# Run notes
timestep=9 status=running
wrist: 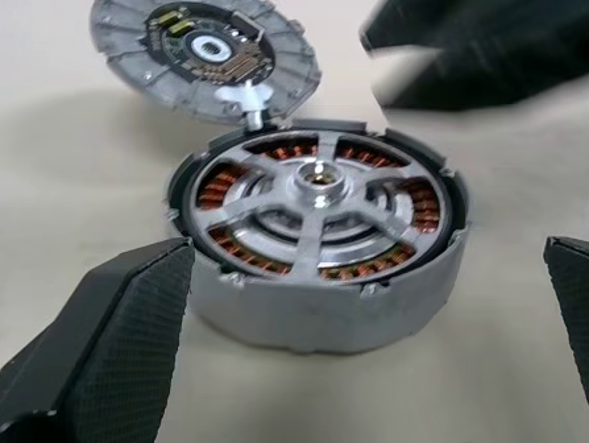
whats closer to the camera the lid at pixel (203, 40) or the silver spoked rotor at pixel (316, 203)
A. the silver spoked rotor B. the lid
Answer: A
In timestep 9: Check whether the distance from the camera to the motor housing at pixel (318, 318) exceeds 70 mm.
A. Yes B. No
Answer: A
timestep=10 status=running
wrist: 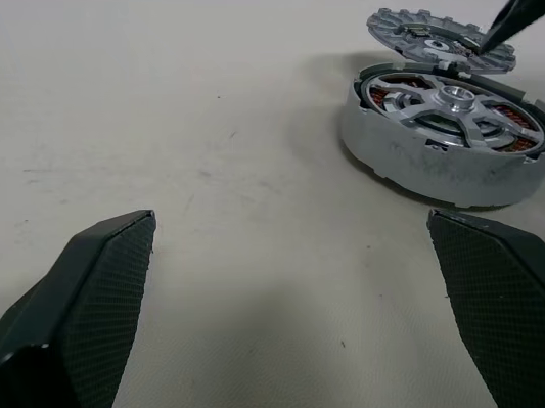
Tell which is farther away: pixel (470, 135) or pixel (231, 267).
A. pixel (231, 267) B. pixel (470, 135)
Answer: B
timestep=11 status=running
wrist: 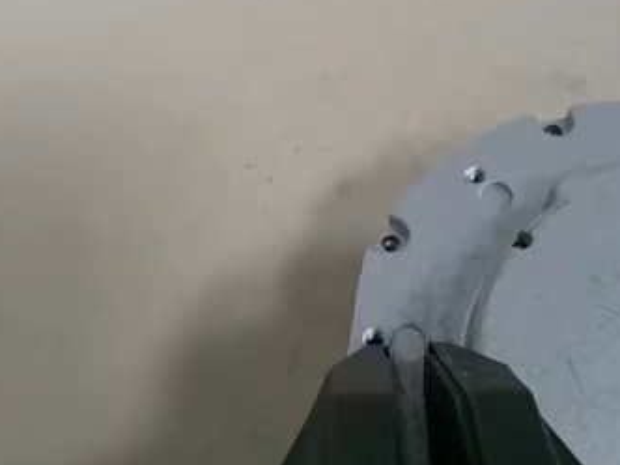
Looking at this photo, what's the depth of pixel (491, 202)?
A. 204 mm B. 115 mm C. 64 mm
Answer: B
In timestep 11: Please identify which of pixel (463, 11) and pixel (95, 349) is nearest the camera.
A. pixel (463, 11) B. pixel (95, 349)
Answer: B
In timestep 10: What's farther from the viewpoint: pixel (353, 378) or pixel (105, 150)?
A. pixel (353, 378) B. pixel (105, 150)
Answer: B
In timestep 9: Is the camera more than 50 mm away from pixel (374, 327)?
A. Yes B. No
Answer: A
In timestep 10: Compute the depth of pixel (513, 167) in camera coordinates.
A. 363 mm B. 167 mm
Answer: B
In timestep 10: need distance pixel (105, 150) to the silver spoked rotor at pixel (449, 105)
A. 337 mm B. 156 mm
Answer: B
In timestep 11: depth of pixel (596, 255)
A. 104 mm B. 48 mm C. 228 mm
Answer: A
